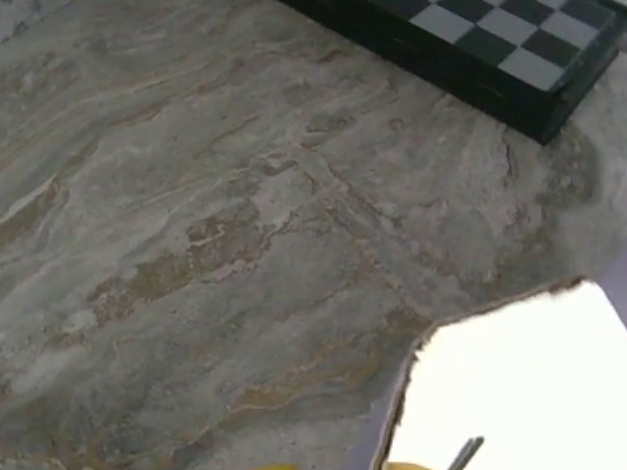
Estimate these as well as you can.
The 3D distance between pixel <76, 352> and pixel <319, 172> comes to 19.7 cm.
The picture puts pixel <555, 209> at a depth of 44.5 cm.
The distance between the lens and pixel <290, 357> is 34.2 cm.
The picture puts pixel <141, 451> at a depth of 29.9 cm.
